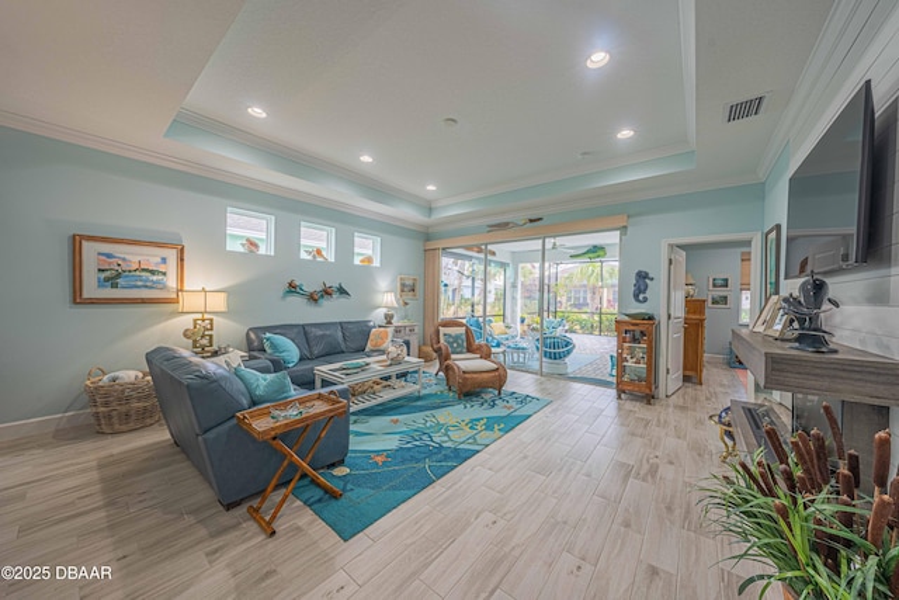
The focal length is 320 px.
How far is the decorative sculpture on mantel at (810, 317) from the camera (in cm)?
154.1
